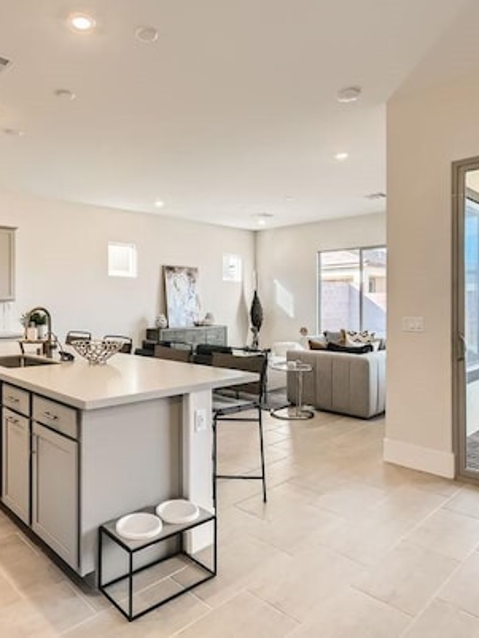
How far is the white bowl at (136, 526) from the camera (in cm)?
216.0
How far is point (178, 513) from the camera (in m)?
2.28
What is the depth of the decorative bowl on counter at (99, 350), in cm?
321.1
